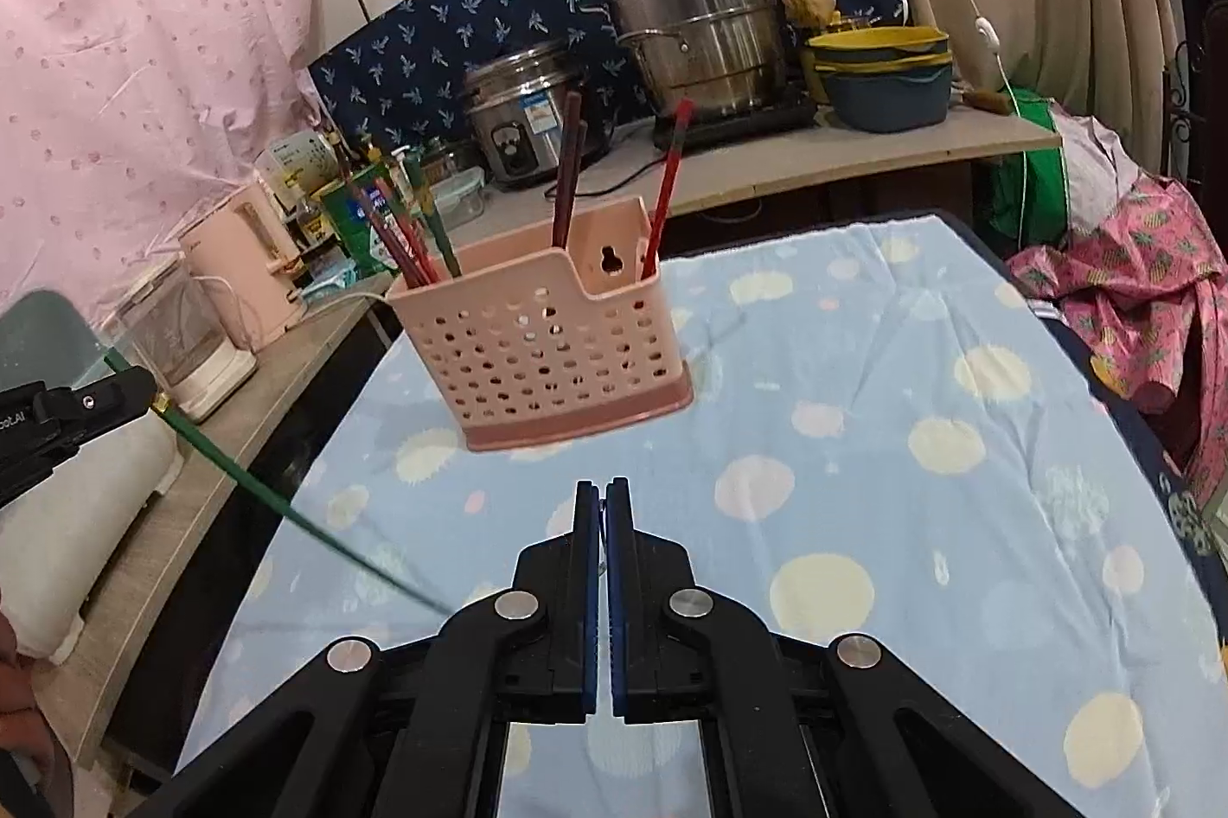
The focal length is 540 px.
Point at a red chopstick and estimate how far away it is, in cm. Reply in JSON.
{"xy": [688, 106], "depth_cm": 32.9}
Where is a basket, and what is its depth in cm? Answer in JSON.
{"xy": [545, 344], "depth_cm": 36.1}
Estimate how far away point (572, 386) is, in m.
0.381
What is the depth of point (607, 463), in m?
0.366
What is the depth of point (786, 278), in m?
0.483
